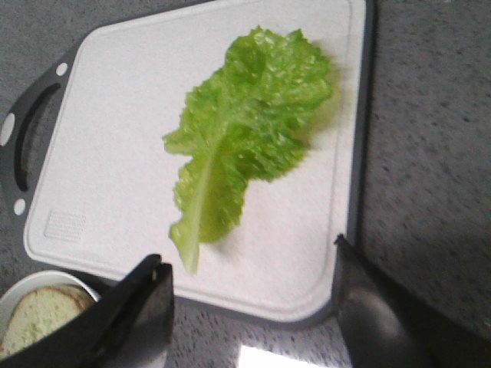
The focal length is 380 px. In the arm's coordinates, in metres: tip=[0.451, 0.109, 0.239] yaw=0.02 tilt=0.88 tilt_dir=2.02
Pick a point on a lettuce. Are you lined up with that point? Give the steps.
Lettuce: pixel (244, 118)
Spot straight below the gripper: (345, 306)
Offset right in the image ≈ -0.041 m
Offset up in the image ≈ 0.113 m
Image right, in the arm's axes = (cos(yaw), sin(yaw)) = (cos(0.02), sin(0.02)) = (1.000, 0.020)
Image up, in the arm's axes = (-sin(yaw), cos(yaw)) = (-0.020, 1.000)
Move = offset right * image right + offset up * image up = -0.041 * (1.000, 0.020) + 0.113 * (-0.020, 1.000) = (-0.043, 0.112) m
Target = tip + move = (0.451, 0.109) + (-0.043, 0.112) = (0.408, 0.221) m
Distance to move = sqrt((-0.043)^2 + 0.112^2) = 0.120 m
Lined up (within 0.02 m)? 0.120 >= 0.02, so no
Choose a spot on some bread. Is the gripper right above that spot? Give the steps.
Bread: pixel (48, 307)
Spot straight below the gripper: (345, 306)
Offset right in the image ≈ -0.209 m
Offset up in the image ≈ 0.009 m
Image right, in the arm's axes = (cos(yaw), sin(yaw)) = (cos(0.02), sin(0.02)) = (1.000, 0.020)
Image up, in the arm's axes = (-sin(yaw), cos(yaw)) = (-0.020, 1.000)
Move = offset right * image right + offset up * image up = -0.209 * (1.000, 0.020) + 0.009 * (-0.020, 1.000) = (-0.209, 0.005) m
Target = tip + move = (0.451, 0.109) + (-0.209, 0.005) = (0.242, 0.114) m
Distance to move = sqrt((-0.209)^2 + 0.005^2) = 0.209 m
Lined up (within 0.02 m)? 0.209 >= 0.02, so no
